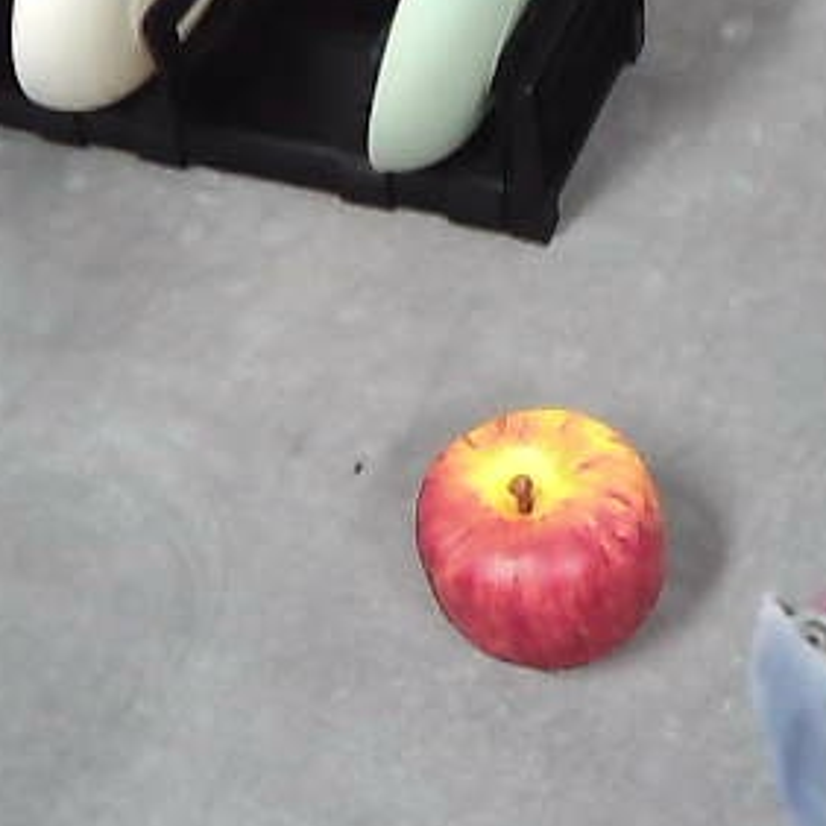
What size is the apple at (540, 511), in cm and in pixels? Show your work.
Actual span ≈ 7.3 cm
Edge pixels: (540, 411), (540, 666)
Span in pixels = 666 - 411 = 255 px
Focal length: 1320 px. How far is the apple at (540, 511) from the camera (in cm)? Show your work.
Depth = focal length * actual span / span in pixels = 1320 * 7.3 / 255 = 37.8 cm
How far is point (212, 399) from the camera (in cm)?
49.0
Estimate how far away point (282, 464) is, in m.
0.467
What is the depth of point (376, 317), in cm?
49.9
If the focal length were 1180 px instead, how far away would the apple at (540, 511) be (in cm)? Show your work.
Depth = focal length * actual span / span in pixels = 1180 * 7.3 / 255 = 33.8 cm
